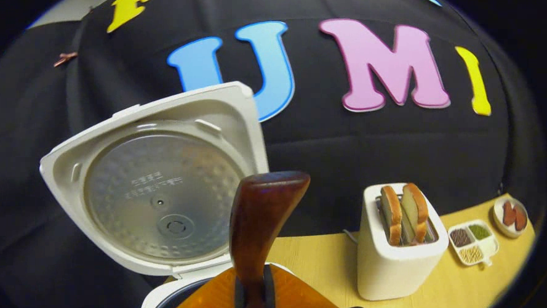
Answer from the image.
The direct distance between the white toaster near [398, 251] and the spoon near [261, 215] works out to 0.237 metres.
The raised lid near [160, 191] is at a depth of 0.174 metres.
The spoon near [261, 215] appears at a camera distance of 0.075 metres.
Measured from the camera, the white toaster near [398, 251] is 0.191 metres away.
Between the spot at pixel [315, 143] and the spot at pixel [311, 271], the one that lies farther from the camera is the spot at pixel [315, 143].
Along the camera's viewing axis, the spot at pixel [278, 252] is 0.437 metres out.
